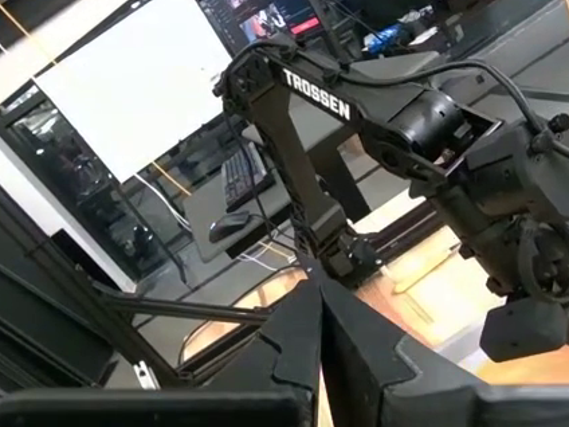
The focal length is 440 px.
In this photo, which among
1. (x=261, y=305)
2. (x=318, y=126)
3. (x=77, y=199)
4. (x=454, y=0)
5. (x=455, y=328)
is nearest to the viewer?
(x=455, y=328)

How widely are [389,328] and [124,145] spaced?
3.392 meters

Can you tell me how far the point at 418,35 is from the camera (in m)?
2.351

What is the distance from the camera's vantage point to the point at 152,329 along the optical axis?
121.11 inches

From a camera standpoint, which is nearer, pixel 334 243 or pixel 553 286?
pixel 553 286

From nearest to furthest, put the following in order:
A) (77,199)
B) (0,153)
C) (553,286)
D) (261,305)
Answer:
(553,286) < (261,305) < (0,153) < (77,199)

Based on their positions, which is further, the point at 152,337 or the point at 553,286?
the point at 152,337

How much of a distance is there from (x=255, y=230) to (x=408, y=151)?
715 mm

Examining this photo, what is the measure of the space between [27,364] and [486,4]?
3.338m

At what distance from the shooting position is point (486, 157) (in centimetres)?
36.3

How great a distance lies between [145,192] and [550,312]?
3.391 meters

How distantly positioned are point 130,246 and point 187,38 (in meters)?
1.775

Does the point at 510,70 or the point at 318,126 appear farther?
the point at 510,70

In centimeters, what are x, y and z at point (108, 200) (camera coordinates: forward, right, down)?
(359.1, -146.0, -10.4)

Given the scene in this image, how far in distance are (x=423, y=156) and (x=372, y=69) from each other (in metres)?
1.028

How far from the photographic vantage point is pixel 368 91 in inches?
16.95

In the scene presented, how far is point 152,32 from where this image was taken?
9.887 ft

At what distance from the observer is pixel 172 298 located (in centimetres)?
324.6

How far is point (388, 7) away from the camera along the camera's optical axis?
9.785 feet

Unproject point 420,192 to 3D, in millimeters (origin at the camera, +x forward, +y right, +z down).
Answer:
(417, 130, -20)

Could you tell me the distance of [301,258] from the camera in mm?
814

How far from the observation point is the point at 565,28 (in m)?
3.346

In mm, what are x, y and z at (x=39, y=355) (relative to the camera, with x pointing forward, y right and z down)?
(2676, -1531, 886)
